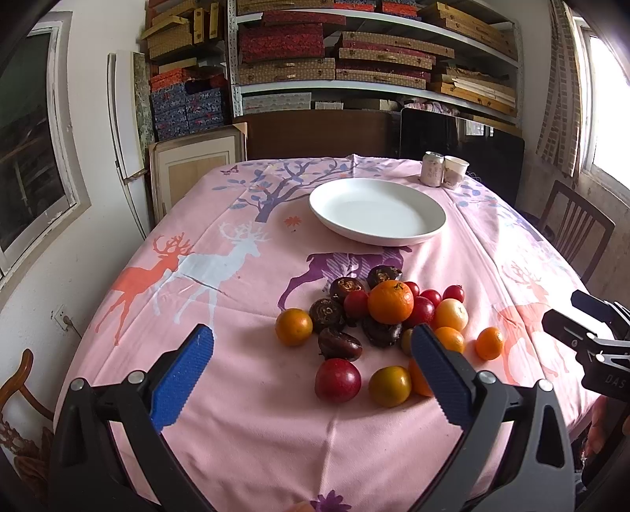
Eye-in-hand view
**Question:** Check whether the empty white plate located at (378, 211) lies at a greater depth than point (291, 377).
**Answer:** yep

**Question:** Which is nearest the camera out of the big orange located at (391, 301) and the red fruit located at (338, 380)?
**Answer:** the red fruit

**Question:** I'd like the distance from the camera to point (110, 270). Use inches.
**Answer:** 39.2 inches

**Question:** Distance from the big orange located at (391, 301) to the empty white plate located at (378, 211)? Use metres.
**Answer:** 0.289 metres

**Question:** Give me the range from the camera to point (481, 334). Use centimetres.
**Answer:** 20.7 centimetres

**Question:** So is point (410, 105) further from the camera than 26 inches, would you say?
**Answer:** yep

